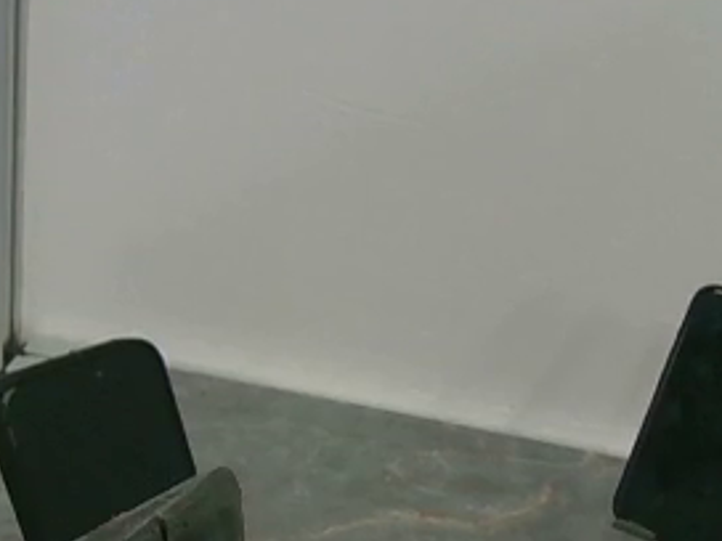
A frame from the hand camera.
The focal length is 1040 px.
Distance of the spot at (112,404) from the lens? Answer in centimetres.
42.5 centimetres
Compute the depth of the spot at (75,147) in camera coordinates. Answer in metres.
0.745 metres
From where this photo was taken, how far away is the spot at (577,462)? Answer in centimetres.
73.1 centimetres
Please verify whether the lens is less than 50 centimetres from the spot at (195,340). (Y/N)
N
